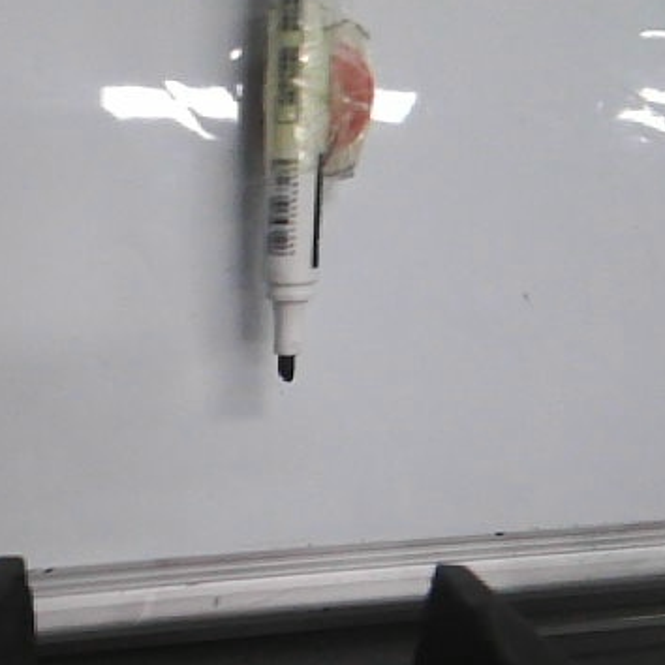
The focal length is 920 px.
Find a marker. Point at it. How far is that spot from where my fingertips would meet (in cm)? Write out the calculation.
Where the fingertips would meet: pixel (230, 625), depth ~ 11.6 cm
Marker: pixel (297, 53), depth ~ 22.4 cm
Ahead = object depth - fingertip depth = 22.4 - 11.6 = 10.8 cm
Right of the fingertips ~ 1.6 cm
Down from the fingertips ~ -10.7 cm
Straight-line distance = sqrt(ahead**2 + right**2 + down**2) = sqrt(10.8**2 + 1.6**2 + (-10.7)**2) = 15.3 cm
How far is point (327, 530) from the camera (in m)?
0.28
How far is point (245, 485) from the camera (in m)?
0.27
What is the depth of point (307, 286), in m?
0.24
